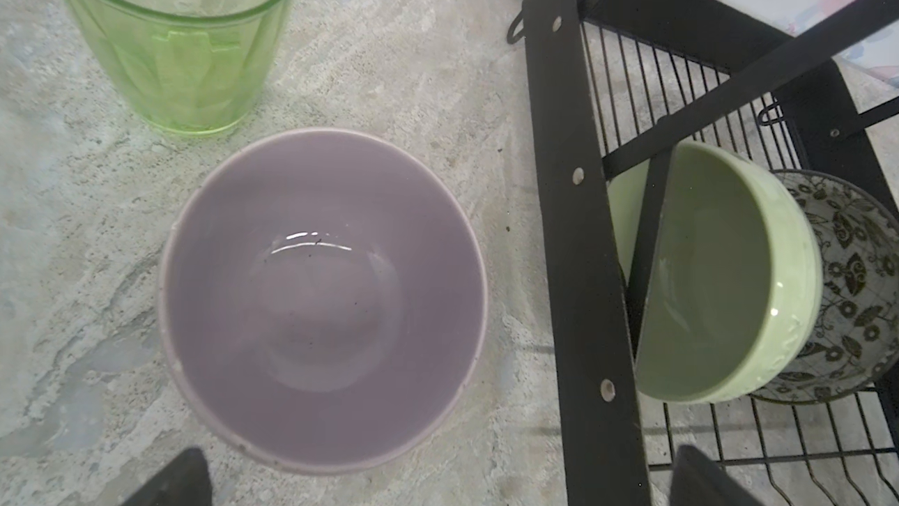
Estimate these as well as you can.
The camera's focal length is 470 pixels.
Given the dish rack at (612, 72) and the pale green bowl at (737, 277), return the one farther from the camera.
the dish rack

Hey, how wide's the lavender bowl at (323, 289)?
about 11.0 cm

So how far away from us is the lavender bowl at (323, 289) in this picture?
about 21.6 cm

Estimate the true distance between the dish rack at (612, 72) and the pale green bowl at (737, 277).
about 21.8 cm

